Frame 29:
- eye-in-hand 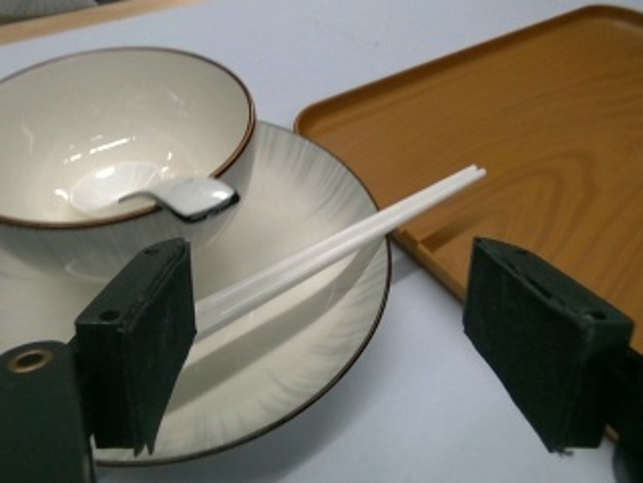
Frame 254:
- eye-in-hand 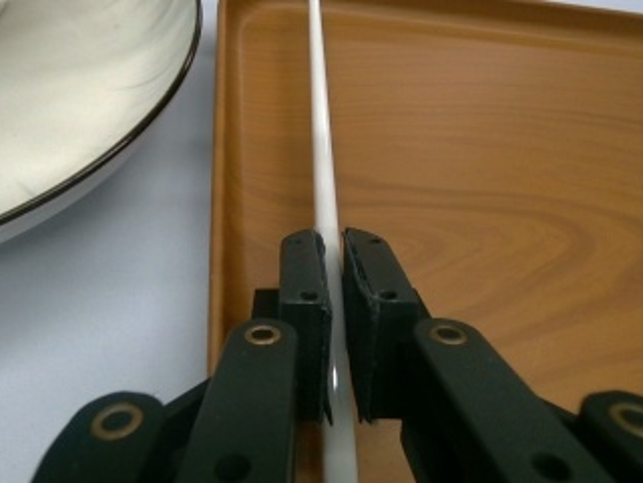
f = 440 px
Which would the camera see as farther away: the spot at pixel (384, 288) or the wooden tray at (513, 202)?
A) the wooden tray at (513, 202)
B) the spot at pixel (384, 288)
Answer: A)
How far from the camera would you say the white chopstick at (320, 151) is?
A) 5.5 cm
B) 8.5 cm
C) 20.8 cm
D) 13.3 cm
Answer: D)
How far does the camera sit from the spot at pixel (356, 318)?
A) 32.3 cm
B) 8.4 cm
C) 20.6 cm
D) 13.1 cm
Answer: B)
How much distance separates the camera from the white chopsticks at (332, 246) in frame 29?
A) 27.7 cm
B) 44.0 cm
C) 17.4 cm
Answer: C)
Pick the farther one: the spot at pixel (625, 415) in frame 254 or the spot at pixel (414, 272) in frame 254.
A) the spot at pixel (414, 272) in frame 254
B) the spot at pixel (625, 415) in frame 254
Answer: A)
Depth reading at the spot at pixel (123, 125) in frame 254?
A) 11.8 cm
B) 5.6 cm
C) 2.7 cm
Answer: A)
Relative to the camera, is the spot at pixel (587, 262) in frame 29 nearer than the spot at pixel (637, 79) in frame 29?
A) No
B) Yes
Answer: B)
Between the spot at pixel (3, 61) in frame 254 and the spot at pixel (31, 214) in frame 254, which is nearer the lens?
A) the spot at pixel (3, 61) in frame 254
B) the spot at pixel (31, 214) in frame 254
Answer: B)
